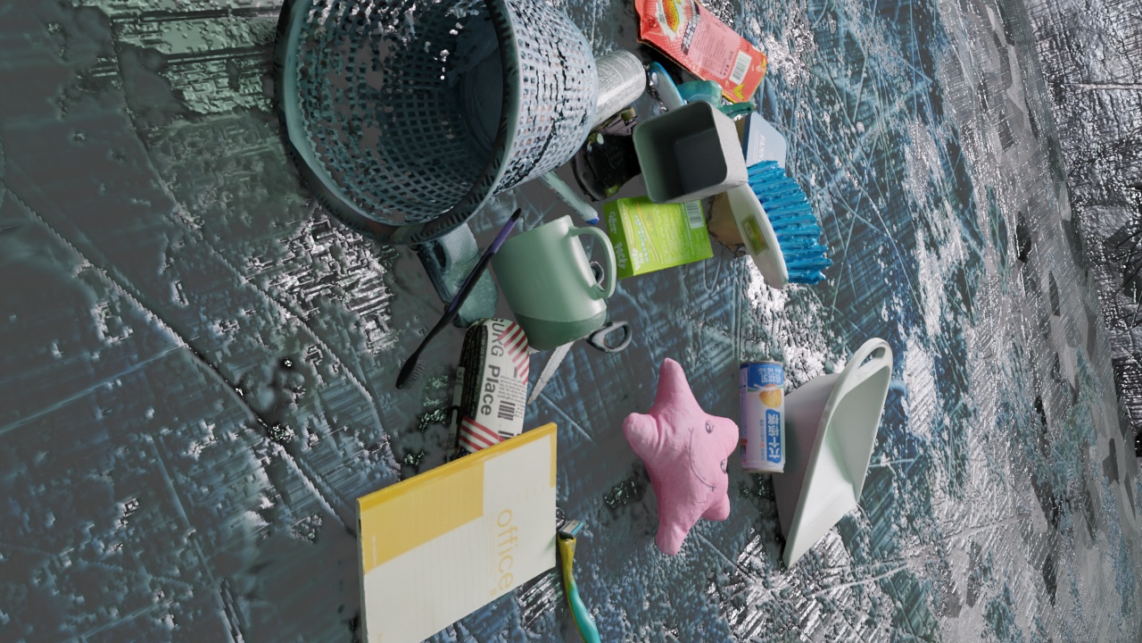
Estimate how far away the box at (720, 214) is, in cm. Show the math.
Opposite edges: (766, 120), (725, 247)
Actual size ≈ 17.2 cm
Apparent size = √((766 - 725)² + (247 - 120)²) = 133 px
Focal length ≈ 820 px
Depth = focal length · actual size / apparent size = 820 · 17.2 / 133 = 106.0 cm
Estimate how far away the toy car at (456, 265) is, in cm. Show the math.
Opposite edges: (443, 235), (487, 318)
Actual size ≈ 8.3 cm
Apparent size = √((487 - 443)² + (318 - 235)²) = 94 px
Depth = focal length · actual size / apparent size = 820 · 8.3 / 94 = 72.4 cm
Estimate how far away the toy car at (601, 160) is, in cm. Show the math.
Opposite edges: (572, 169), (637, 121)
Actual size ≈ 8.7 cm
Apparent size = √((637 - 572)² + (169 - 121)²) = 81 px
Depth = focal length · actual size / apparent size = 820 · 8.7 / 81 = 88.1 cm
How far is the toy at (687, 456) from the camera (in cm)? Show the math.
Opposite edges: (665, 358), (712, 521)
Actual size ≈ 18.3 cm
Apparent size = √((712 - 665)² + (521 - 358)²) = 170 px
Depth = focal length · actual size / apparent size = 820 · 18.3 / 170 = 88.3 cm
